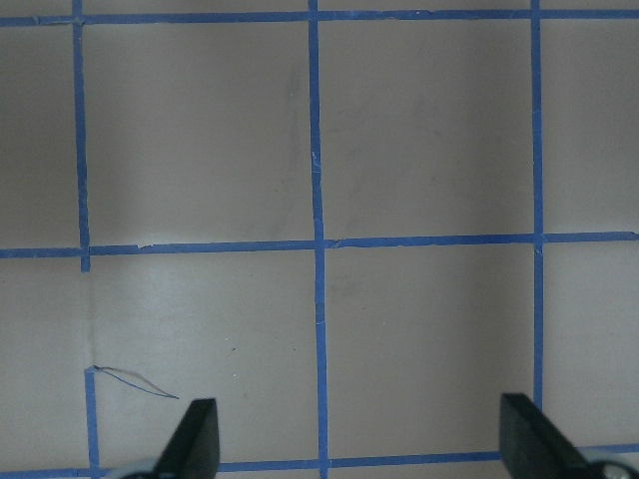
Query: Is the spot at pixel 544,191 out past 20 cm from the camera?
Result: Yes.
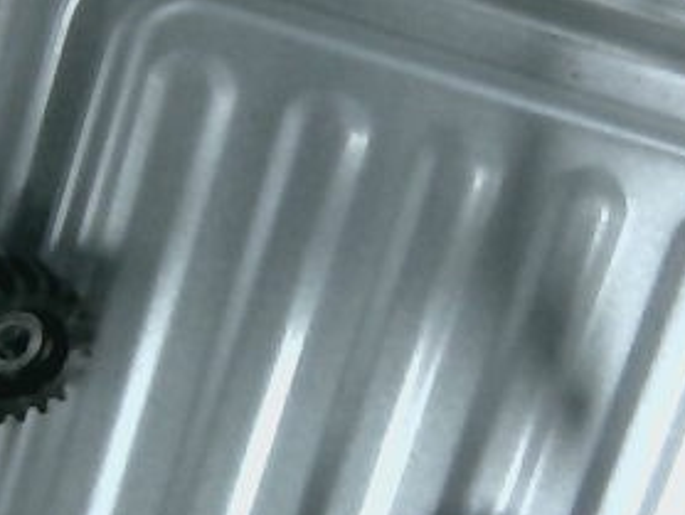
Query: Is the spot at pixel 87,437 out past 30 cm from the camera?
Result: No.
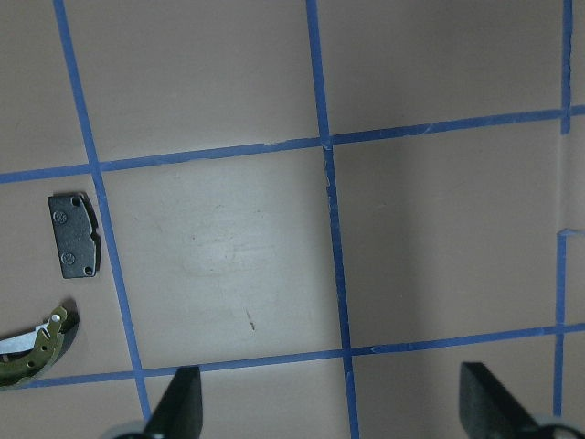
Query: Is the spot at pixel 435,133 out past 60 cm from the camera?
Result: No.
